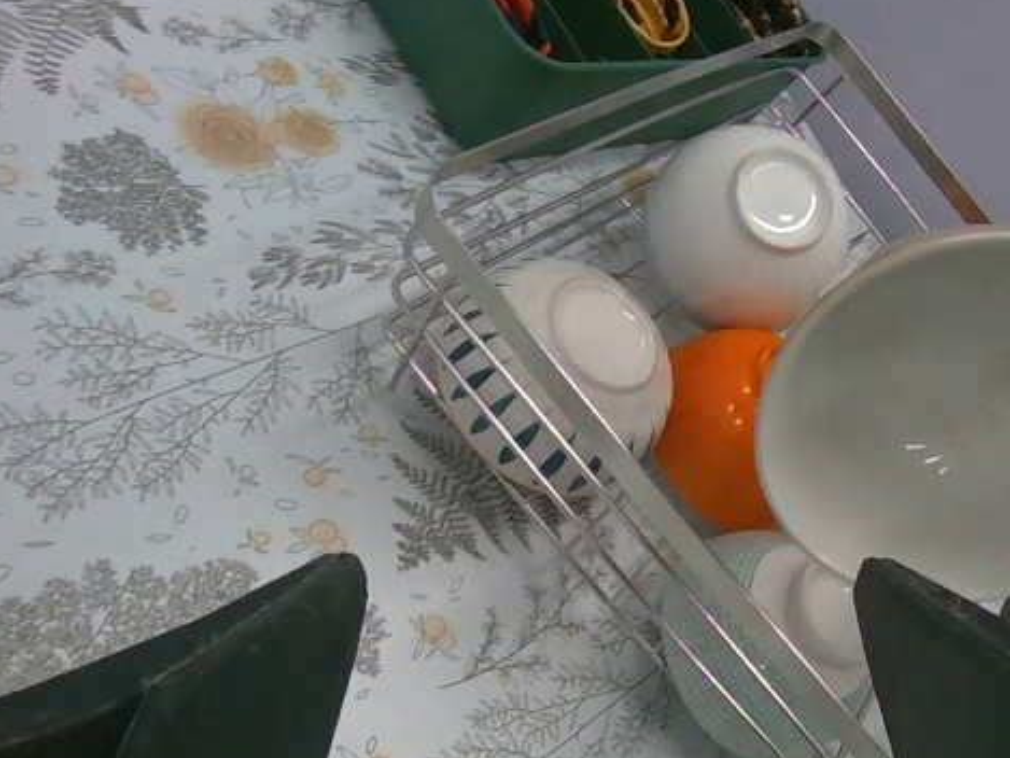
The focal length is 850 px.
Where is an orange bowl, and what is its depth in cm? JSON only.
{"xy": [707, 455], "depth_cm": 40.8}
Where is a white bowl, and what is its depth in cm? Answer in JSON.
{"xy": [957, 433], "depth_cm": 25.7}
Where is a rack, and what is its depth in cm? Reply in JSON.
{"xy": [487, 214], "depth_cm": 46.7}
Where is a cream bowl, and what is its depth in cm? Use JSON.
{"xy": [582, 315], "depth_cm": 35.8}
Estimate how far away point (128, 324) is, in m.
0.33
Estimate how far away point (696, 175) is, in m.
0.43
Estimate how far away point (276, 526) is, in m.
0.33
